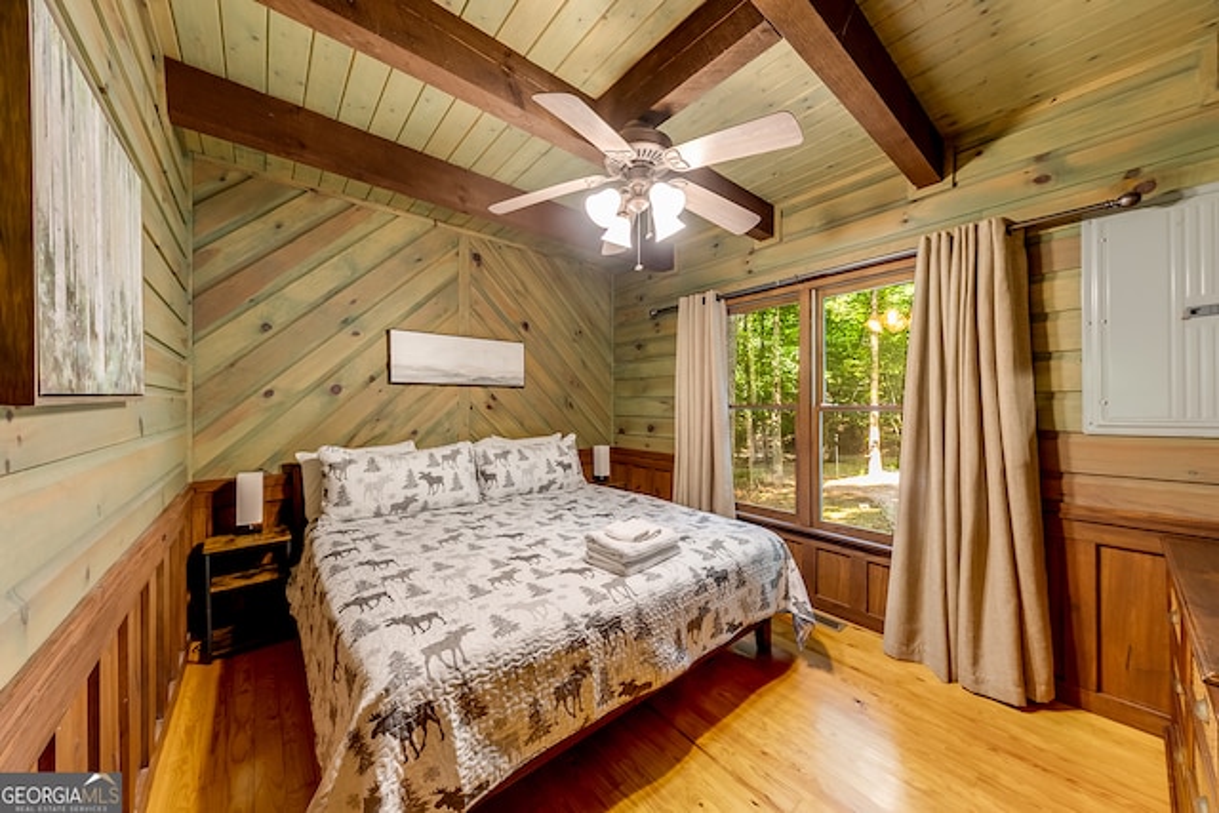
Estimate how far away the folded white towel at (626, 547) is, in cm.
181.9
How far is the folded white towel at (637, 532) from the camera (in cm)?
192.1
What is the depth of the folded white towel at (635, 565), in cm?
179.4
